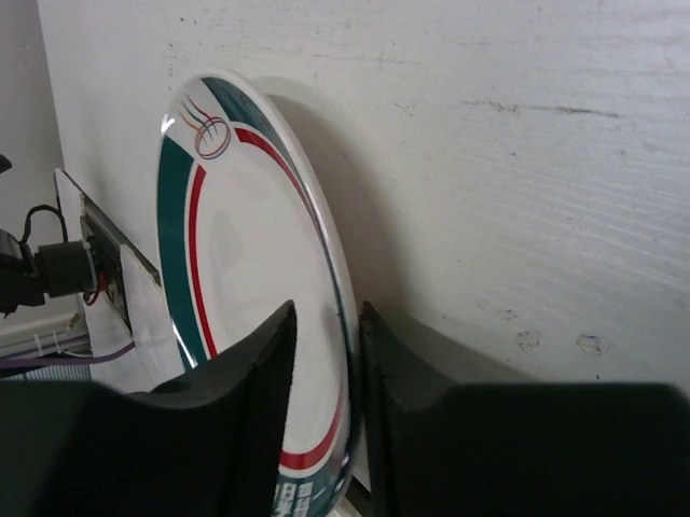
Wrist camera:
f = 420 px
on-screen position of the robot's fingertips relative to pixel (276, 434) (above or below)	above
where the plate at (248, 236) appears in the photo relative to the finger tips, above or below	above
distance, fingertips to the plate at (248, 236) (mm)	77
